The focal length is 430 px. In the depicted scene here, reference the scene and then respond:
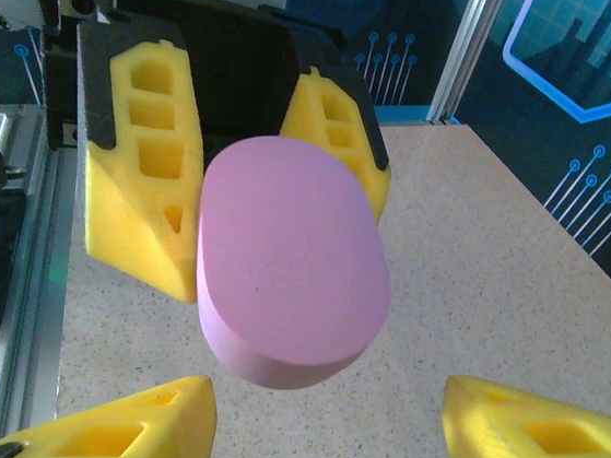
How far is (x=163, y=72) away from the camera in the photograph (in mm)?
111

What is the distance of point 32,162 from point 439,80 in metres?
0.742

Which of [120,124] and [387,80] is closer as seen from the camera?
[120,124]

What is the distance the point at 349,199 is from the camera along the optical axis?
0.329 ft

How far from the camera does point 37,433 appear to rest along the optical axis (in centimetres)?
6.8

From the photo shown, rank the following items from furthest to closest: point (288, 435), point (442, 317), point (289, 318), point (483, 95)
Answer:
point (483, 95)
point (442, 317)
point (288, 435)
point (289, 318)

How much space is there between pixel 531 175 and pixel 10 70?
2.761ft

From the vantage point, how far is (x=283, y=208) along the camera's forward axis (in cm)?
9.3

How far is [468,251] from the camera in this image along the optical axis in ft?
1.944

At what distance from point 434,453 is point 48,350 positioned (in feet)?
1.248

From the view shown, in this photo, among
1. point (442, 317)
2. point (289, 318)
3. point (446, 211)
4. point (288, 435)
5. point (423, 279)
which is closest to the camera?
point (289, 318)

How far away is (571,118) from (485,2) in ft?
0.888

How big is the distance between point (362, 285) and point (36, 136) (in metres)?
0.699

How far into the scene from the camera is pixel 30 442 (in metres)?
0.065

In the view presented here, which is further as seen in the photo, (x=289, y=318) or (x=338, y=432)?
(x=338, y=432)

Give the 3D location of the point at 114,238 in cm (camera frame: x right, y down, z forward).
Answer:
(-4.4, 0.2, 10.0)

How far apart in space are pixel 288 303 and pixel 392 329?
1.400ft

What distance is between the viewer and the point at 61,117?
5.34 inches

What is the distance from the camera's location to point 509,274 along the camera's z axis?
1.871 ft

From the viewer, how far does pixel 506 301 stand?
53.7 cm

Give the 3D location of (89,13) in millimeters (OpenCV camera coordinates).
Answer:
(-63, -63, 129)

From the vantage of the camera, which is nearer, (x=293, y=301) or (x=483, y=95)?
(x=293, y=301)

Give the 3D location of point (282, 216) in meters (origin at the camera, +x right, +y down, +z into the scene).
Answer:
(-0.005, -0.003, 0.092)
